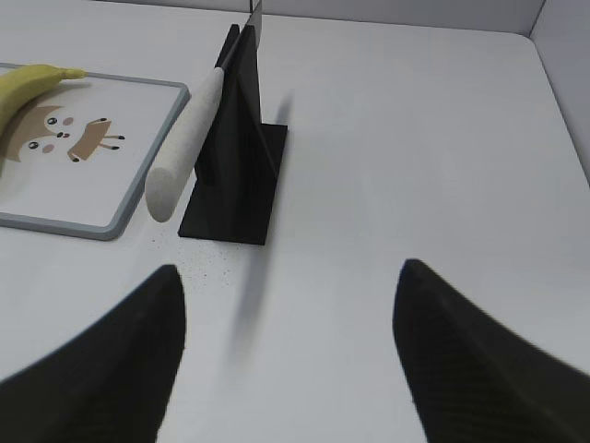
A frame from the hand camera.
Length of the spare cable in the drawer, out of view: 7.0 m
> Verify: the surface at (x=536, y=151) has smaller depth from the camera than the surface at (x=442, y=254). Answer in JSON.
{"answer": false}
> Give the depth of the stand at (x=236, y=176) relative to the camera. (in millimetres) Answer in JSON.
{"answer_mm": 397}
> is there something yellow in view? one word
Yes
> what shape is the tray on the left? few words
rectangular with rounded corners
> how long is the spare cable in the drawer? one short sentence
The spare cable is 7.0 m long.
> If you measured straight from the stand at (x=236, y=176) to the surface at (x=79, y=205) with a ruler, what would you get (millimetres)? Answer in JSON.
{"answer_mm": 153}
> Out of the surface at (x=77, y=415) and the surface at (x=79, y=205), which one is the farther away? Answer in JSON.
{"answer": "surface at (x=79, y=205)"}
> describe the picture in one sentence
A white tabletop holds a black stand with a pale, rounded elongated object against it, next to a grey-rimmed tray with a cartoon animal design and a yellow banana-like item, with blurry dark gripper fingers at the bottom.
